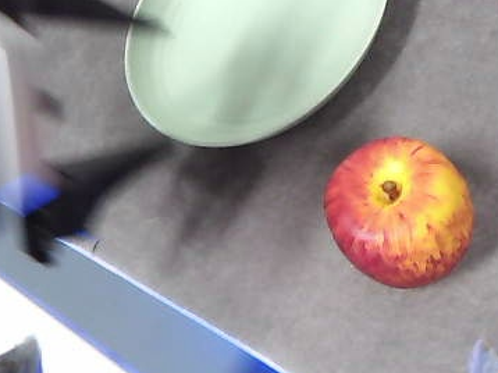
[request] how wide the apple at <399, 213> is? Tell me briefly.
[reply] Something like 7.5cm.
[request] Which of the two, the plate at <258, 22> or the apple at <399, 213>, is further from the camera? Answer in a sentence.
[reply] The plate is the farther one.
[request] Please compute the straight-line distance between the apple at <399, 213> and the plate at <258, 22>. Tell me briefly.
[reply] Close to 22.7cm.
